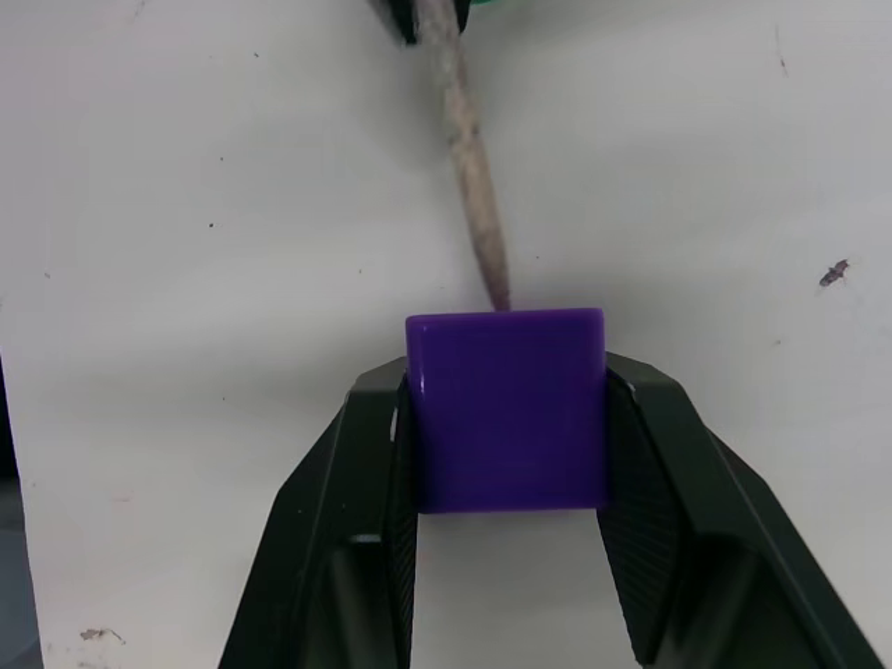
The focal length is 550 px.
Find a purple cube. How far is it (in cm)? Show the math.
Pixel: (508, 404)
Endpoints: (504, 313), (513, 510)
Size in the image = √((513 − 504)² + (510 − 313)²) = 197 px
Actual size ≈ 2.8 cm
Distance from the camera = focal length × actual size / size in the image = 550 × 2.8 / 197 = 7.8 cm
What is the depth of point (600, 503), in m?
0.079
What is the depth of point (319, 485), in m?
0.064
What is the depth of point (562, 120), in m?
0.110
